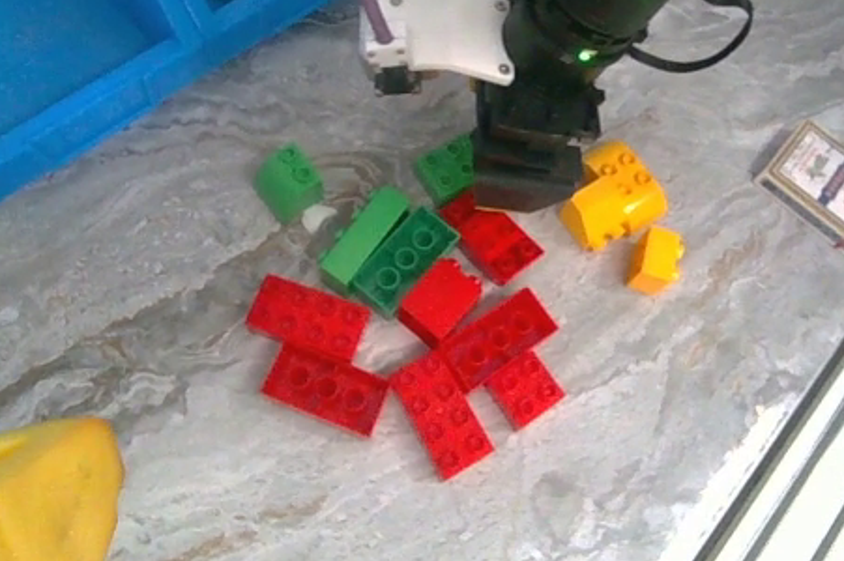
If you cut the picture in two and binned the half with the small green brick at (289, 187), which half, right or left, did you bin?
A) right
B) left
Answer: B
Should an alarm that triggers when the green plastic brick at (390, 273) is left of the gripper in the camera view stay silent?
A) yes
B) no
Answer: B
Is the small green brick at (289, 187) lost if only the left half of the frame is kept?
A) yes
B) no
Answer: B
